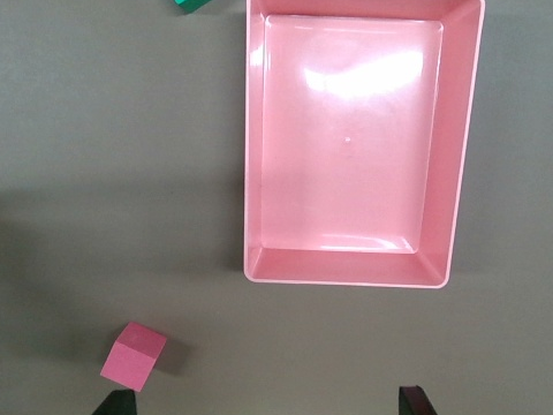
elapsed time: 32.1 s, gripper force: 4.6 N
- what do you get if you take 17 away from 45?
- 28
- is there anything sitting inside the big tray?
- No, the tray is empty.
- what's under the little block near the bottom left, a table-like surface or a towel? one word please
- surface
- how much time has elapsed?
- 32.1 s
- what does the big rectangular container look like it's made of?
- shiny plastic
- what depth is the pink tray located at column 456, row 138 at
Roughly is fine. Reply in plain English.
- 497 mm, roughly.
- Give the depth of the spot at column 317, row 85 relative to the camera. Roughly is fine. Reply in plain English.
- Somewhere near 569 mm.
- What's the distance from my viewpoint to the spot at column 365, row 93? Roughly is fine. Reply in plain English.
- The spot at column 365, row 93 sits about 567 mm away.
